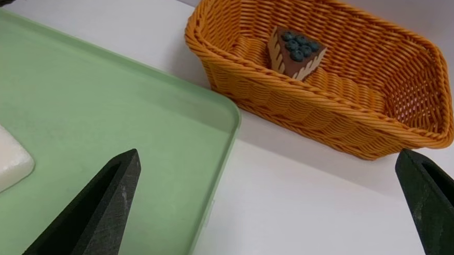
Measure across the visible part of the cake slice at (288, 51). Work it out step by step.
True span ≈ 6.8 cm
Opposite edges: (268, 43), (318, 64)
Span in the image = √((318 − 268)² + (64 − 43)²) = 54 px
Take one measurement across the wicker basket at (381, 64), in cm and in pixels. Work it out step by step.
True span ≈ 29.2 cm
Opposite edges: (193, 14), (453, 123)
Span in the image = √((453 − 193)² + (123 − 14)²) = 282 px
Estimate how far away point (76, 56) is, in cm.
38.4
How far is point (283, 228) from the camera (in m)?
0.33
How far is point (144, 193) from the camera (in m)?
0.32
